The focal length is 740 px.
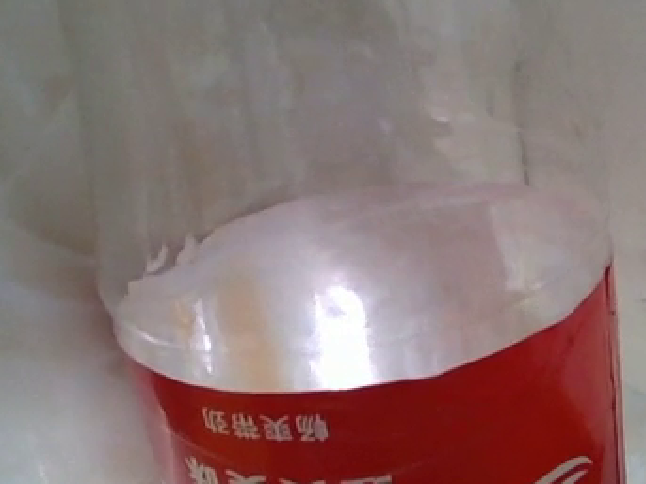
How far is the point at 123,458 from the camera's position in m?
0.112

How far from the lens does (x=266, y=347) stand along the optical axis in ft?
0.230

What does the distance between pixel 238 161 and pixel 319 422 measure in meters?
0.060

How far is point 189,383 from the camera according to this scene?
73 mm

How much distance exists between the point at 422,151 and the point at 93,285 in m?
0.072

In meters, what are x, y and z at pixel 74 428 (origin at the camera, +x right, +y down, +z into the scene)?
(-0.035, 0.026, 0.106)

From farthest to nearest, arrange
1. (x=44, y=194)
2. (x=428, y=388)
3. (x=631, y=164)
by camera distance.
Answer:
(x=631, y=164)
(x=44, y=194)
(x=428, y=388)

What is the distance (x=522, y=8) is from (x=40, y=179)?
11.3cm

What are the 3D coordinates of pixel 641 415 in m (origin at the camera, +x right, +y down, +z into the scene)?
(0.104, 0.057, 0.241)

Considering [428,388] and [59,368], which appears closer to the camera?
[428,388]

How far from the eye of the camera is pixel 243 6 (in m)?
0.115

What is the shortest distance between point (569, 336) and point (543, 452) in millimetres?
12

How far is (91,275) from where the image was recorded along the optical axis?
0.104m

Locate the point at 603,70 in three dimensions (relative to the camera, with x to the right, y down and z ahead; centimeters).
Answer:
(5.8, -3.5, 15.1)

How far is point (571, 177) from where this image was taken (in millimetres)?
165

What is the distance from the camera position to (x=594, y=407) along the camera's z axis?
3.06 inches

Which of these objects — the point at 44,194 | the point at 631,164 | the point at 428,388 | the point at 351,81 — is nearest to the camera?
the point at 428,388

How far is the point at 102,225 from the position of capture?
0.342ft

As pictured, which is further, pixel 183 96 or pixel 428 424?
pixel 183 96

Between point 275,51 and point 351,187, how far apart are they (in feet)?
0.095

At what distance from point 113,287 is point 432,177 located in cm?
7.1

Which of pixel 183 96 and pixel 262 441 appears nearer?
pixel 262 441

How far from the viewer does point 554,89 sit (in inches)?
6.35
